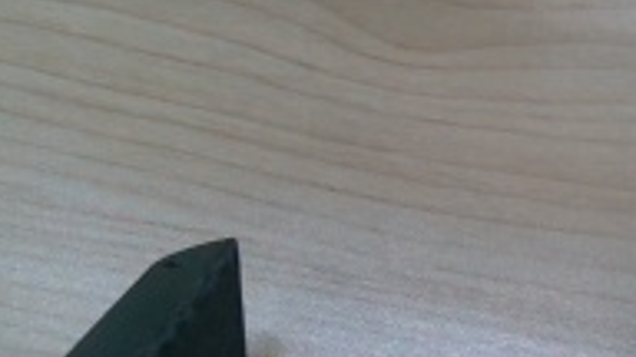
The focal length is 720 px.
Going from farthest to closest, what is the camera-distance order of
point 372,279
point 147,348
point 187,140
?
point 187,140 > point 372,279 > point 147,348

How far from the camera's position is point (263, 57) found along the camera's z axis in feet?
0.48

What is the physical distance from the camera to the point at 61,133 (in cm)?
14.0

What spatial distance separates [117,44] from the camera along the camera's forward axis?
0.497 ft

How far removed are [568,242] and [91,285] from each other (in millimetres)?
78

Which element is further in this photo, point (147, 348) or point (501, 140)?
point (501, 140)

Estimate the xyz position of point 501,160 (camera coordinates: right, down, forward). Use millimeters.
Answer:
(33, -3, 125)

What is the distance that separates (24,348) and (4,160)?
0.125ft

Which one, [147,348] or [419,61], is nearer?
[147,348]

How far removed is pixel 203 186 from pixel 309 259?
0.02m

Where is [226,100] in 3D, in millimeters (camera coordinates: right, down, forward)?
(-16, -14, 140)

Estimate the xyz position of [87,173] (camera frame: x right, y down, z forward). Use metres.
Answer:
(-0.040, 0.000, 0.134)

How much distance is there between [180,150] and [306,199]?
2.6cm

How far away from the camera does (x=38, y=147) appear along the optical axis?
13.8cm

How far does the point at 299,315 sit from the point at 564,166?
5.3 centimetres

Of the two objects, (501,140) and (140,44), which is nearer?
(501,140)

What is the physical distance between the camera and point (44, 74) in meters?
0.15

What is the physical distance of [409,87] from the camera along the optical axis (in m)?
0.14

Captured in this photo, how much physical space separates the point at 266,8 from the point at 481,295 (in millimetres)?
77

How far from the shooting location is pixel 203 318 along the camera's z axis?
79 millimetres

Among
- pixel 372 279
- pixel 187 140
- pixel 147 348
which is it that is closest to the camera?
pixel 147 348

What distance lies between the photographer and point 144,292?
0.264 feet

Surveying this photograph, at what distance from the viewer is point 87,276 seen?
121 millimetres
